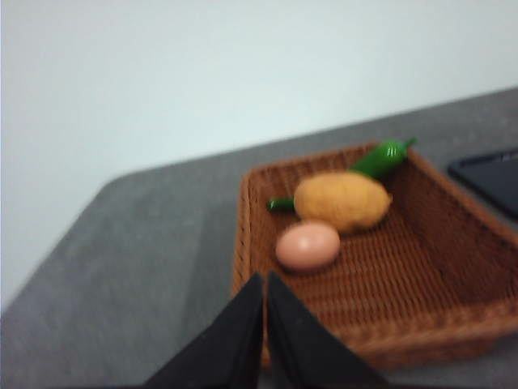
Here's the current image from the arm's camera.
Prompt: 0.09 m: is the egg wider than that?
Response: Nope.

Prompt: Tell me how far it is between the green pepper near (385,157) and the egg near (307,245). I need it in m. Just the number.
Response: 0.146

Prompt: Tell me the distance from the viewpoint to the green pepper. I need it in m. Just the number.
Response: 0.396

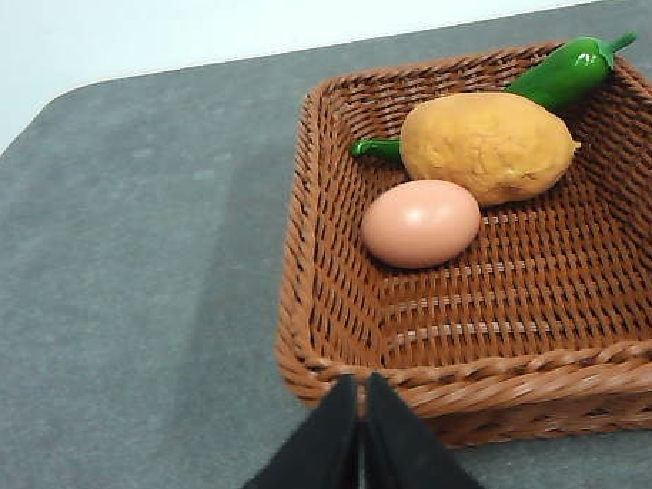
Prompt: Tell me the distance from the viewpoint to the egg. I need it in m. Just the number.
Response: 0.310

